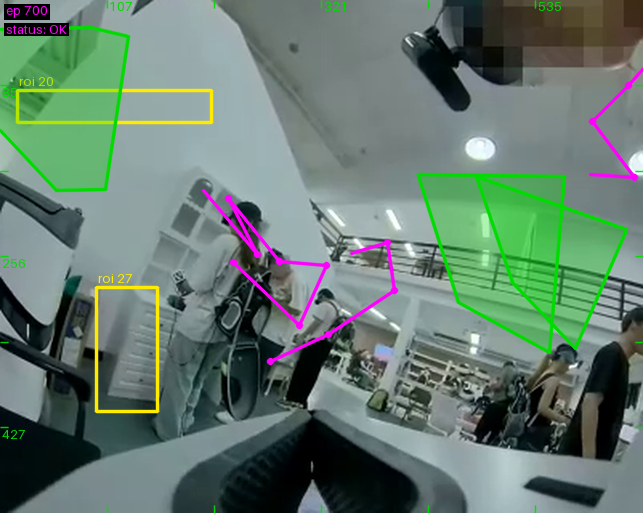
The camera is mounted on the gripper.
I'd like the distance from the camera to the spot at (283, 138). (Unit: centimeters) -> It's roughly 278 cm from the lens.
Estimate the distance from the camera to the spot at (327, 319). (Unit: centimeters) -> About 283 cm from the camera.
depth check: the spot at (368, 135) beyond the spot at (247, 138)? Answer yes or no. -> Yes.
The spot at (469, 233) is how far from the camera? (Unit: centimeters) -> 651 cm from the camera.
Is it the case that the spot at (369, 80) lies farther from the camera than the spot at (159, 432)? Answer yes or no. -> Yes.
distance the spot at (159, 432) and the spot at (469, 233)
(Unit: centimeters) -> Around 777 cm, point to point.
